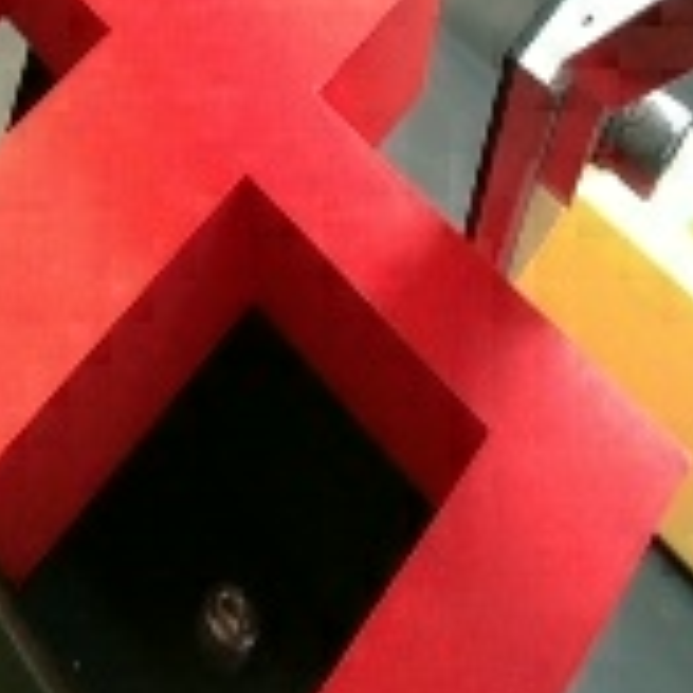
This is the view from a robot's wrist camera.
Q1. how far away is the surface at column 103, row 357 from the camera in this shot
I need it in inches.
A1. 4.4in.

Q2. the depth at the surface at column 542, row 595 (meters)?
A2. 0.100m.

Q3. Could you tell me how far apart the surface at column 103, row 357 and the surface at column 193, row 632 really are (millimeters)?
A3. 46mm.

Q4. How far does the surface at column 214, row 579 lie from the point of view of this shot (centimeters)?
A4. 14.9cm.

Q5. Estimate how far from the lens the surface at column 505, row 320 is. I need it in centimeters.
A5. 11.2cm.

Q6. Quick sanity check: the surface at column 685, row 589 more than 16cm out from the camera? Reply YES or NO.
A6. YES.

